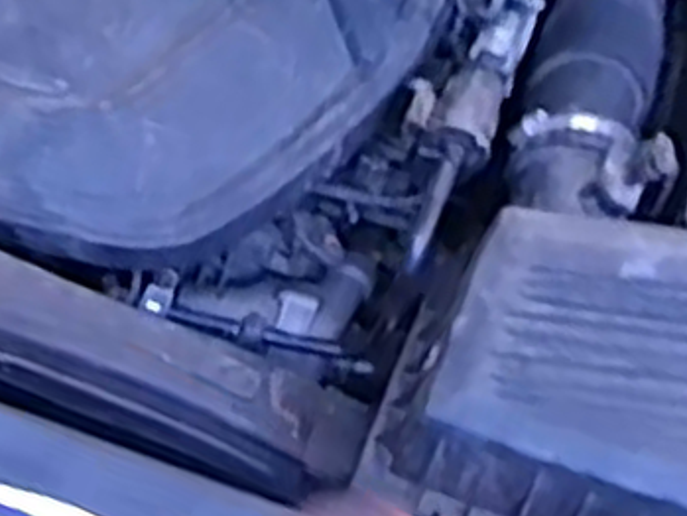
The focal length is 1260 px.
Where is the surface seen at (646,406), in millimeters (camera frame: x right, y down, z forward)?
(161, 83, 732)

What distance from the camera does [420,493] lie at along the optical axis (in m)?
0.754

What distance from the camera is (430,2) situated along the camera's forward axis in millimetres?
860

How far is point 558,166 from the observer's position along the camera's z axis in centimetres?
83.9

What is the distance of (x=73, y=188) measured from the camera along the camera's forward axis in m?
0.811

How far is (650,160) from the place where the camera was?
0.808 meters

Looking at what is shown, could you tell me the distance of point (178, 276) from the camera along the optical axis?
0.888 meters

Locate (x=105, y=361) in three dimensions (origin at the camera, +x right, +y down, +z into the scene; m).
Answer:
(-0.143, 0.061, 0.747)

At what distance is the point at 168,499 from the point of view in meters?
0.585

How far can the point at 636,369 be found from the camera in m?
0.740

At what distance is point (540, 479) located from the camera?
730 millimetres
